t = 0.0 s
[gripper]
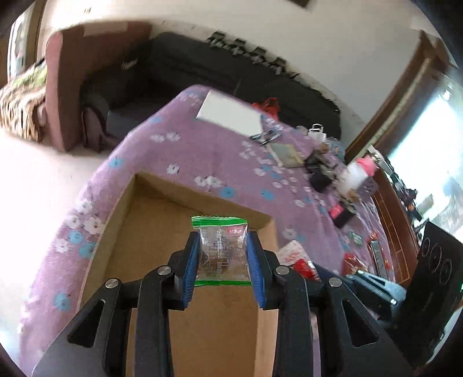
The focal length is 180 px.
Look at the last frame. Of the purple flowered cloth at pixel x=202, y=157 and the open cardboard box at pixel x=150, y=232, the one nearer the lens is the open cardboard box.
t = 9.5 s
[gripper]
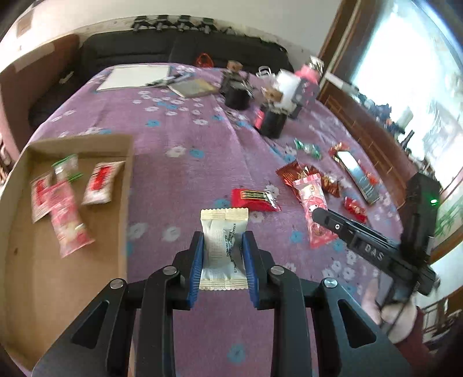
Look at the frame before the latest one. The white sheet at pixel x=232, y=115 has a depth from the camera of 19 in.
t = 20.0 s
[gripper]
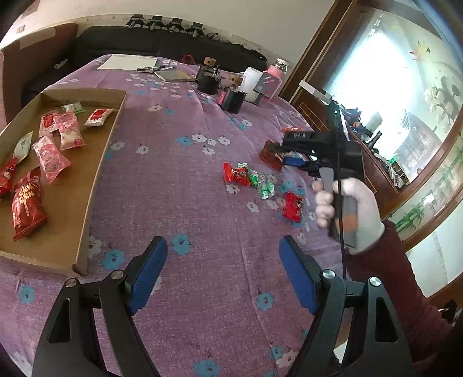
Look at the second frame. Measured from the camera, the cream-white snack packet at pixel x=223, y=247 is 4 in away.
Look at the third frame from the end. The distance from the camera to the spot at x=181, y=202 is 9 in.
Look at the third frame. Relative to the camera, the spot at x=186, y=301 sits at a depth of 5 in.
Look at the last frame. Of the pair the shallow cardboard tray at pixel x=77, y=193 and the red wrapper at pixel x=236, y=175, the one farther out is the red wrapper.
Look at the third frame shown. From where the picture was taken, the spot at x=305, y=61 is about 49 in away.
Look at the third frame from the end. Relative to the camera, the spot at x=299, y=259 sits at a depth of 6 in.
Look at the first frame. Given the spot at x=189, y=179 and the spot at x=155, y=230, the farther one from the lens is the spot at x=189, y=179.
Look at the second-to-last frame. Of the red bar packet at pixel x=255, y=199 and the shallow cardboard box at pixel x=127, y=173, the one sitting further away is the red bar packet.
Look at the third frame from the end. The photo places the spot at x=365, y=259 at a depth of 14 in.
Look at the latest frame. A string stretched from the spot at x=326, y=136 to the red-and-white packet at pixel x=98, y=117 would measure 13 in.
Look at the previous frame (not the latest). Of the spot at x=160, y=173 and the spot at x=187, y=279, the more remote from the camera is the spot at x=160, y=173.
